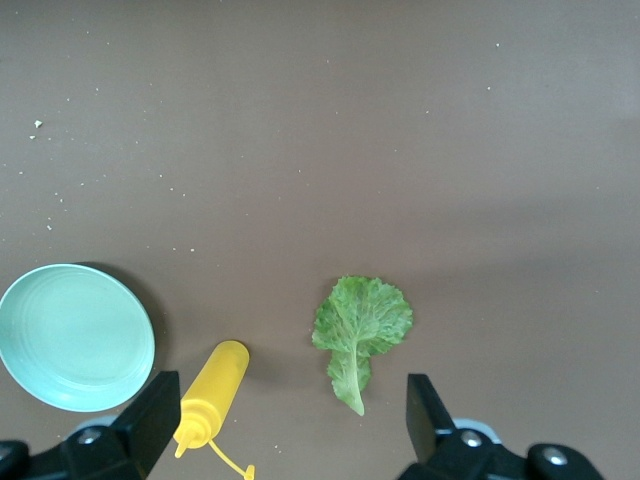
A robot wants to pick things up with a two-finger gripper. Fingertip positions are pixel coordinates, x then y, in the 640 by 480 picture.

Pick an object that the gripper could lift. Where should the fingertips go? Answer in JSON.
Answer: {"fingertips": [[173, 404], [231, 431]]}

